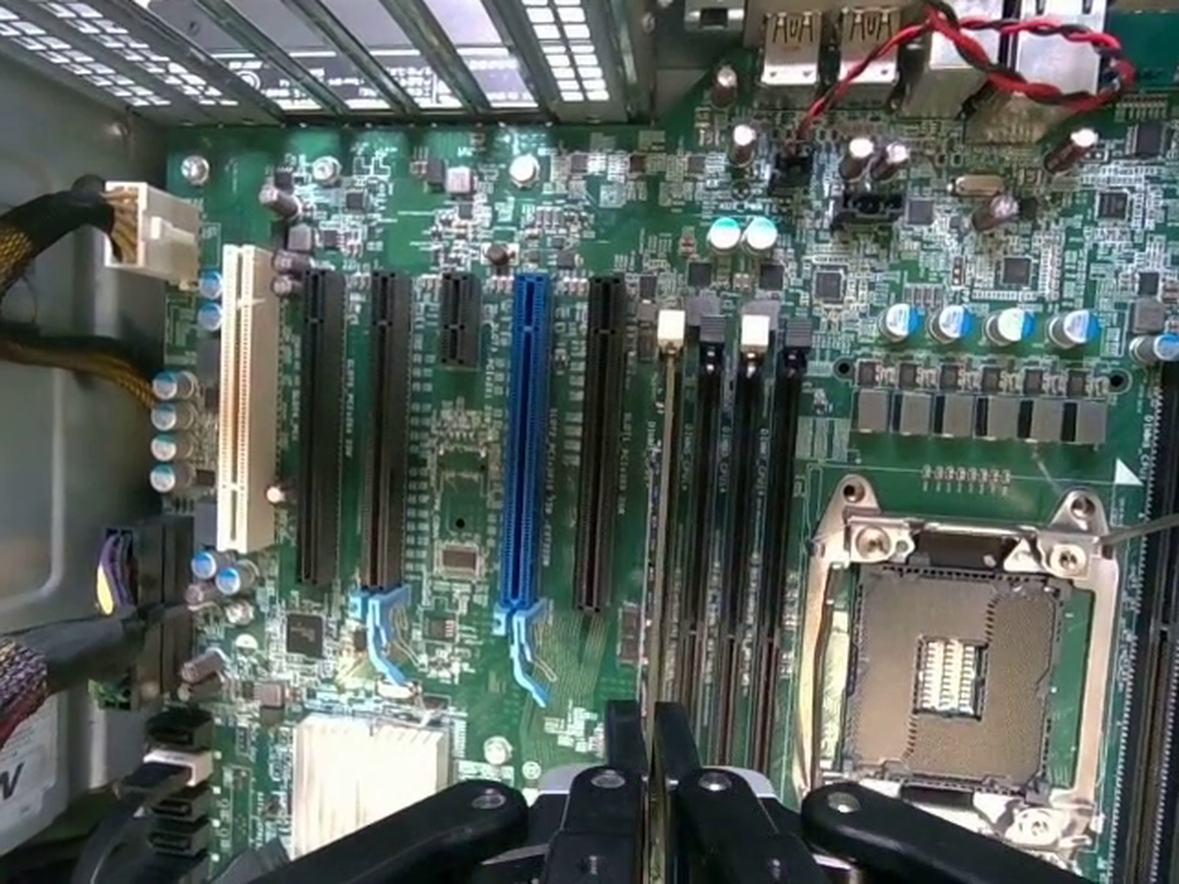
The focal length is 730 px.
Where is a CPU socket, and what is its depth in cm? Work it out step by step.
Pixel: (966, 645)
Opposite edges: (796, 652), (1109, 681)
Span in the image = √((1109 - 796)² + (681 - 652)²) = 314 px
Real span ≈ 7.9 cm
Depth = focal length · real span / span in the image = 730 · 7.9 / 314 = 18.4 cm
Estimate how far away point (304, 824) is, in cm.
21.0
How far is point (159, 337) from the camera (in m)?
0.221
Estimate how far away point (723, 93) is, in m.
0.184
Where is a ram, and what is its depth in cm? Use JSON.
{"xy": [656, 553], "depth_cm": 19.5}
